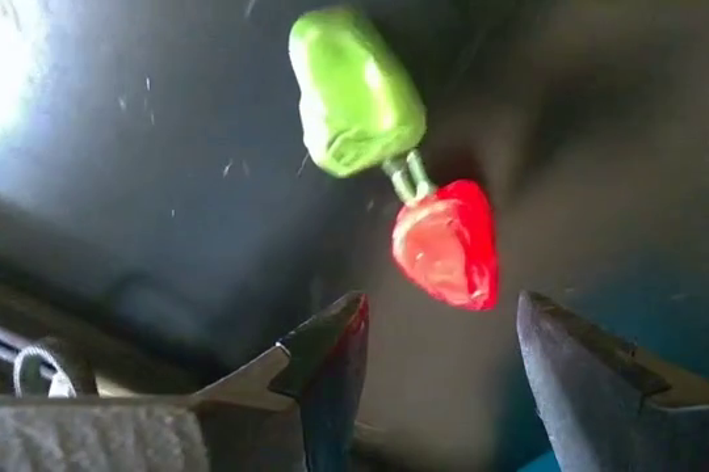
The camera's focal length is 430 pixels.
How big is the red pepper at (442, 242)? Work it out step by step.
Real span ≈ 3.2 cm
Endpoints: (436, 191), (451, 304)
Apparent span = √((451 − 436)² + (304 − 191)²) = 114 px
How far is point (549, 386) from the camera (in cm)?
8.7
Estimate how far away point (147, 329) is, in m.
0.18
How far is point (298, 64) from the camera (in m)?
0.09
